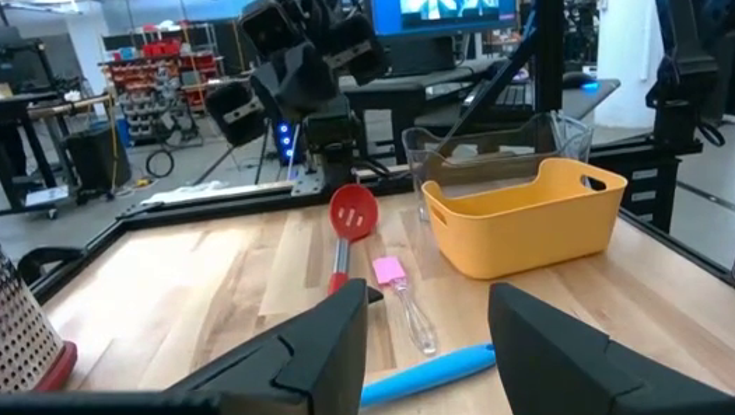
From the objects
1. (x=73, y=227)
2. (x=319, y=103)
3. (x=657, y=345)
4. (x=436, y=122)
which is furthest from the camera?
(x=73, y=227)

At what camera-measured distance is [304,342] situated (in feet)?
0.24

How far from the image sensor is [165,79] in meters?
4.06

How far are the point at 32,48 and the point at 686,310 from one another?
162.90 inches

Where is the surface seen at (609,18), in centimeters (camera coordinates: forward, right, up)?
(343.1, 187.1, 145.4)

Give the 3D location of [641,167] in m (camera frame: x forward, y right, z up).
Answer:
(0.780, 0.487, 0.071)

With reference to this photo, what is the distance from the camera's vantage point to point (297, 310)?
47.6cm

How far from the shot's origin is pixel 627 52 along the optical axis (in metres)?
3.41

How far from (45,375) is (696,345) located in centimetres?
53.6

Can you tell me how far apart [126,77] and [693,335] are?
4515 millimetres

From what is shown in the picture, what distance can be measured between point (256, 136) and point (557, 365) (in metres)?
0.47

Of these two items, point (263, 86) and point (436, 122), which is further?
point (436, 122)

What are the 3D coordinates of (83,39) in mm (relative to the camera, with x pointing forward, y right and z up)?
(4075, -2476, 1458)

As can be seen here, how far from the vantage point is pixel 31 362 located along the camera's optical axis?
14.48 inches

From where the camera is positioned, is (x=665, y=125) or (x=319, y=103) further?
(x=665, y=125)

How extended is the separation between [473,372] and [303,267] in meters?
0.27

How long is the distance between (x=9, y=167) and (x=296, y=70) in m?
3.75

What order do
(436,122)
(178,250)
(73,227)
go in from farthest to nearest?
1. (73,227)
2. (436,122)
3. (178,250)

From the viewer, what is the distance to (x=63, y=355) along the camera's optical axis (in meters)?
0.41

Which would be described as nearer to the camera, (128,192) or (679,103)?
(679,103)

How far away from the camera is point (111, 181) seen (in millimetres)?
3534

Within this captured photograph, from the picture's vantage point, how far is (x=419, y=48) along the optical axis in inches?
42.86

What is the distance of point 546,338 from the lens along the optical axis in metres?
0.07
